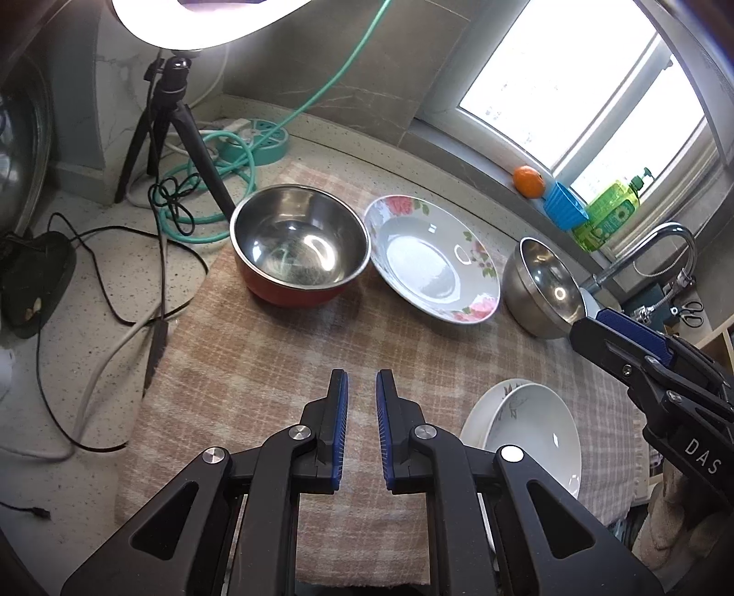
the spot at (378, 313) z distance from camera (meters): 0.266
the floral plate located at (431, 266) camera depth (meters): 0.325
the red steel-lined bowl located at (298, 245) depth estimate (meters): 0.247
